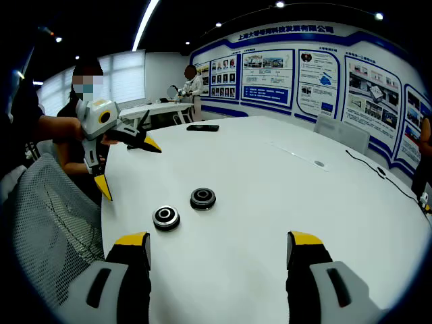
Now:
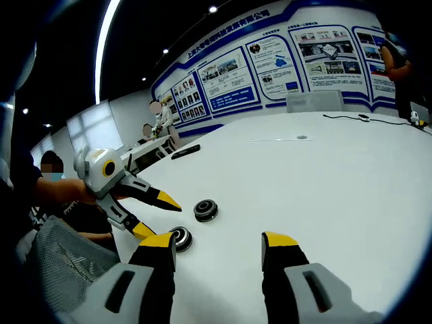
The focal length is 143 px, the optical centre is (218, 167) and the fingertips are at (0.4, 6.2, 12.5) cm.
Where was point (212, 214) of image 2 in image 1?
[208, 206]
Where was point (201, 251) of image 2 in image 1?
[187, 237]
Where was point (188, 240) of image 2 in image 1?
[176, 223]
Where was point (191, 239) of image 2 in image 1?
[179, 223]
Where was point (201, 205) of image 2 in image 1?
[200, 193]
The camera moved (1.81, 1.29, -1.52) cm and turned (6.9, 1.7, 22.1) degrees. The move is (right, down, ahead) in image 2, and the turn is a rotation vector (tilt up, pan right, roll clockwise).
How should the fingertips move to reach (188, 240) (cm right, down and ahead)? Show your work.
In image 1: (176, 223)
Lens distortion: too large to triangulate
Depth: about 19.2 cm
Right of the camera: about -4.6 cm
Down from the camera: about 11.0 cm
Offset = (right, down, depth) - fingertips = (-4.6, 11.0, 19.2) - (0.4, 6.2, 12.5) = (-5.0, 4.8, 6.7) cm
Would closing now pinch that exact spot? no
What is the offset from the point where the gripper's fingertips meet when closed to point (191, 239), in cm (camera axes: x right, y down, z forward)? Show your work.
In image 1: (179, 223)
Lens distortion: too large to triangulate
Depth: about 20.0 cm
Right of the camera: about -4.3 cm
Down from the camera: about 11.3 cm
Offset = (right, down, depth) - fingertips = (-4.3, 11.3, 20.0) - (0.4, 6.2, 12.5) = (-4.7, 5.1, 7.5) cm
Would closing now pinch that exact spot? no
